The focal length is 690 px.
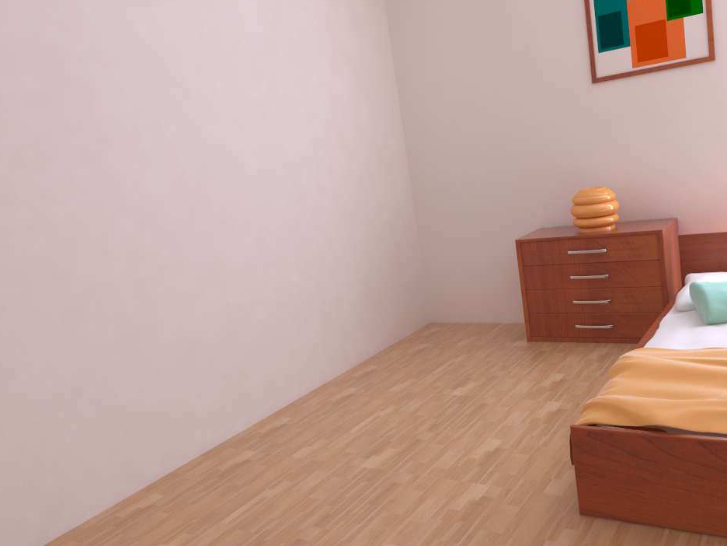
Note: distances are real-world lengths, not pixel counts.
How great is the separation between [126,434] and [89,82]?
143 centimetres

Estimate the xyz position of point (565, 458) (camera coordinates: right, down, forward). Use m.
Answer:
(0.76, 0.69, 2.55)

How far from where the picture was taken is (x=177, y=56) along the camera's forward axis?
10.3 ft

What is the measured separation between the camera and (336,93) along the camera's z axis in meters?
4.13

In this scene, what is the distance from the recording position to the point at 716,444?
1.88 metres

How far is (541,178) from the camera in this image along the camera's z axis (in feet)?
14.0

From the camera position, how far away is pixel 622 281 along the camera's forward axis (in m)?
3.73

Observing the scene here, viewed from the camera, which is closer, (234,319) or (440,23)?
(234,319)

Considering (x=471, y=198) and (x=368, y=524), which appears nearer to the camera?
(x=368, y=524)

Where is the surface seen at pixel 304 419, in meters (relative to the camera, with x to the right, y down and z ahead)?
(-0.29, 0.72, 3.40)

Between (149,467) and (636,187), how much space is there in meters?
3.00

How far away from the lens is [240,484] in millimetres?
2783

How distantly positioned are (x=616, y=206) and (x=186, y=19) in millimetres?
2443

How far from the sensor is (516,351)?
3964 mm

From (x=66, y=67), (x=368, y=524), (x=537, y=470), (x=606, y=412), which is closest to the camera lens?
(x=606, y=412)

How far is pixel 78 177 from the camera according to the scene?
2713mm

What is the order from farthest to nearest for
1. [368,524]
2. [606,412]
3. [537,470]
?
1. [537,470]
2. [368,524]
3. [606,412]

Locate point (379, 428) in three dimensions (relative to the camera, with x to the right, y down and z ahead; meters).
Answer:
(0.07, 0.71, 3.14)

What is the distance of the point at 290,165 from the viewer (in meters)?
3.76

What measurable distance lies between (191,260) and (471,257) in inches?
83.9

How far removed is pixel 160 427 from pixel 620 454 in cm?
190

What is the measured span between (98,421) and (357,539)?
1.18 meters

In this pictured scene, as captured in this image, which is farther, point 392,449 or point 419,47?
point 419,47
